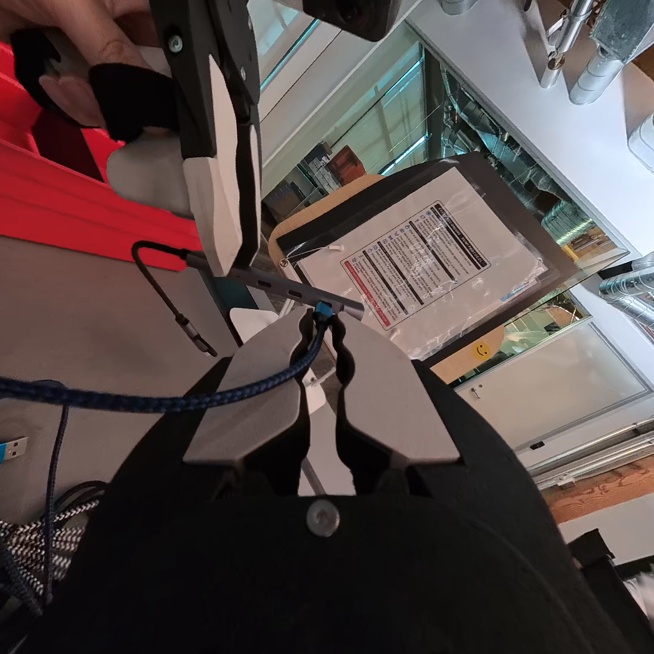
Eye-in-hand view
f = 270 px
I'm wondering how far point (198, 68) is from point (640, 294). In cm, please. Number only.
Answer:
388.6
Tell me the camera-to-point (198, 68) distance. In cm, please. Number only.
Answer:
10.5
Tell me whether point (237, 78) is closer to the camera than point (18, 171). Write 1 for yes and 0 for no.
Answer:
1
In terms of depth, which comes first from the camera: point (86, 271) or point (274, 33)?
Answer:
point (86, 271)
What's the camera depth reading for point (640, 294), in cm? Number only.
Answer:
257.4
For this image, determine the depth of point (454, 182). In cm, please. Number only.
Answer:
41.8
